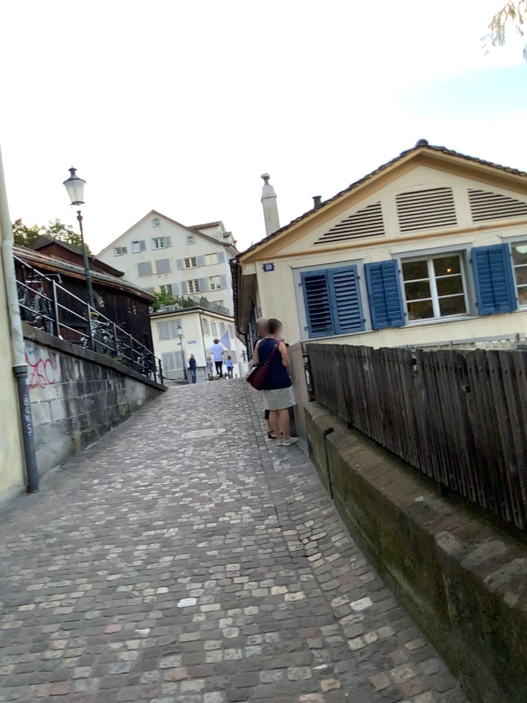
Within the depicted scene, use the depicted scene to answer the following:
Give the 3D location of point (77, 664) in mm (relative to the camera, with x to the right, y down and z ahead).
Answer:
(-854, 1478, 2682)

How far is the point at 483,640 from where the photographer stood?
1.88 m

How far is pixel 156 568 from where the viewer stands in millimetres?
3715

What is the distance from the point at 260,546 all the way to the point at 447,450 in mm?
1935

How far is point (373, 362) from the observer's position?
130 inches

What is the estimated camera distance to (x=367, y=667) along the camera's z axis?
2430 mm

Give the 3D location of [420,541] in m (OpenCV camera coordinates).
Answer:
(0.66, 0.83, 2.45)

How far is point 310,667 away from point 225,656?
40 cm

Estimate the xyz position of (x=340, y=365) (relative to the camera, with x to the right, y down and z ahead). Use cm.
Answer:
(56, 15, 418)

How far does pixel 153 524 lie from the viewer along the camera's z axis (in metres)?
4.60

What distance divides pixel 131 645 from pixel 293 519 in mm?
1809

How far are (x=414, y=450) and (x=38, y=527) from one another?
340 centimetres

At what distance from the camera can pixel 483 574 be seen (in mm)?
1886

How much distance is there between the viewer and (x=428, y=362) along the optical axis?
2439 mm

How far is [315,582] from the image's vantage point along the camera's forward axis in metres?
3.26

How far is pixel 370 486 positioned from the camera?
3.10m
